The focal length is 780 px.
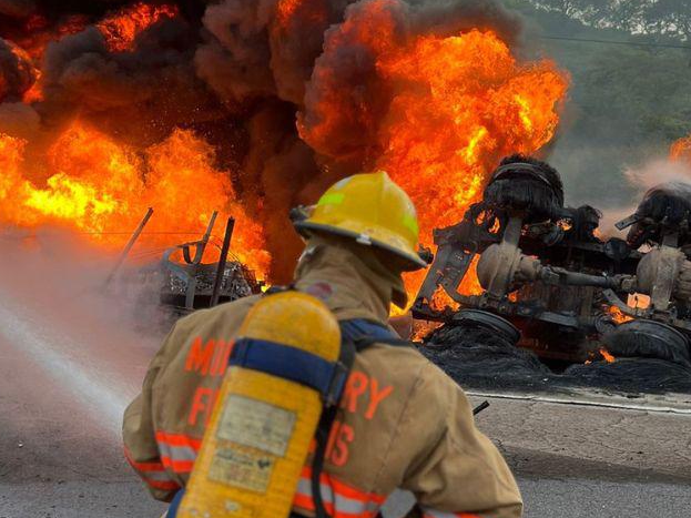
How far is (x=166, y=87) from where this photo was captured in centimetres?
2139

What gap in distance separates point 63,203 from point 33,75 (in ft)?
16.1

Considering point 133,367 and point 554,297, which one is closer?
point 133,367

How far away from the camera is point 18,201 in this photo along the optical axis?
1764 centimetres

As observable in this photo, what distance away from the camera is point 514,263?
34.9 feet

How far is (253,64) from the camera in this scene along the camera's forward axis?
20.1 m

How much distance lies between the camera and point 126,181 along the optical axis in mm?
20408

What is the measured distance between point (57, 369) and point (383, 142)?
405 inches

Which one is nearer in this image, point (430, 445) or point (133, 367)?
point (430, 445)

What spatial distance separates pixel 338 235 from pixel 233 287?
40.9 ft

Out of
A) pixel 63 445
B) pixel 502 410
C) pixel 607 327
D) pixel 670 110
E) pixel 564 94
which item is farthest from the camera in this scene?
pixel 670 110

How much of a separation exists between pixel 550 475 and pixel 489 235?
21.5ft

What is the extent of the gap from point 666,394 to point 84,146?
1624 cm

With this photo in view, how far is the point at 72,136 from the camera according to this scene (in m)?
20.3

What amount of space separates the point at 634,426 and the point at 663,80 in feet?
149

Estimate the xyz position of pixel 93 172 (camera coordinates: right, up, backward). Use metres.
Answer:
(-6.44, 2.21, -20.02)

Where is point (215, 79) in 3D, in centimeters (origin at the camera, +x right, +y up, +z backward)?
(-344, 477, -2078)

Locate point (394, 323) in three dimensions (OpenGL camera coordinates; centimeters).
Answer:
(86, -113, -1372)

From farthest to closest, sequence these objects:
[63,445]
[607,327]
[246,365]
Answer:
[607,327], [63,445], [246,365]

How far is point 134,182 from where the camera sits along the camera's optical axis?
813 inches

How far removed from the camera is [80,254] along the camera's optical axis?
51.3 feet

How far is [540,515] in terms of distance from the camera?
14.7 ft

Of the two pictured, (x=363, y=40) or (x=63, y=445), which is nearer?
(x=63, y=445)
